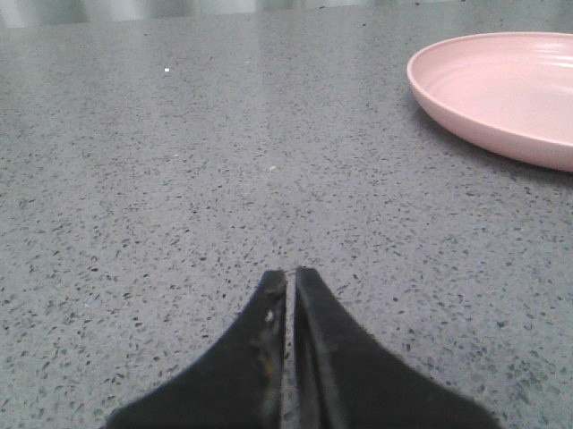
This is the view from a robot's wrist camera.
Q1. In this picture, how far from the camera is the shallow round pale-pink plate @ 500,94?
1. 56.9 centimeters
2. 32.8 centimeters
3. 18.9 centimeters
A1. 2

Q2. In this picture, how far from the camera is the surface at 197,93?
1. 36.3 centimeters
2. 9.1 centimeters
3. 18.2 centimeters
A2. 1

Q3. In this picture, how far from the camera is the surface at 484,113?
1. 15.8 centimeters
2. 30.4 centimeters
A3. 2

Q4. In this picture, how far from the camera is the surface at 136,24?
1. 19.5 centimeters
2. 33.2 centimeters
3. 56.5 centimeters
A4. 3

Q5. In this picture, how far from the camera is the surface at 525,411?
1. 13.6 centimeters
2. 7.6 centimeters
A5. 1

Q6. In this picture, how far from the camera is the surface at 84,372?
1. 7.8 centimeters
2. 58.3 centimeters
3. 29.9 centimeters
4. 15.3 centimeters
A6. 4

